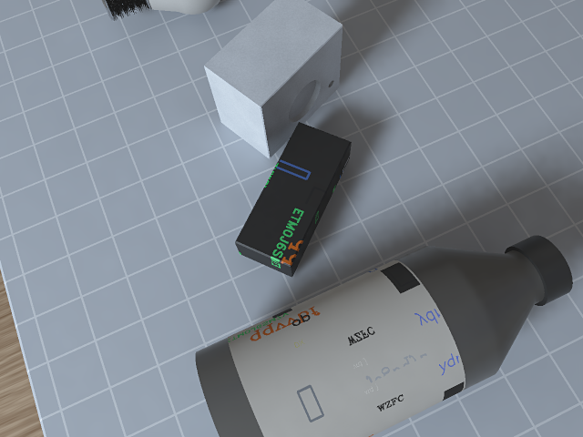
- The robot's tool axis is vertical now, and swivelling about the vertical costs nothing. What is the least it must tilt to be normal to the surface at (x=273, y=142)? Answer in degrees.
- about 90 degrees
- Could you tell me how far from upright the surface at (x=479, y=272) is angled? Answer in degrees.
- about 57 degrees
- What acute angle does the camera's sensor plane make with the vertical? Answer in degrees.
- about 68 degrees
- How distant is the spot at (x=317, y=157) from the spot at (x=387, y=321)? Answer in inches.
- about 4 in
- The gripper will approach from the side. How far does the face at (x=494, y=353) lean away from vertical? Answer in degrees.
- about 41 degrees
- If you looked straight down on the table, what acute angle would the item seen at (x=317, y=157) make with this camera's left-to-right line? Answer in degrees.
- about 65 degrees
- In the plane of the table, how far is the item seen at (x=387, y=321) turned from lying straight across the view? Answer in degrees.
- about 25 degrees
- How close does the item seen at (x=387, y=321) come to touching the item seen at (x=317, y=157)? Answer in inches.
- about 1 in
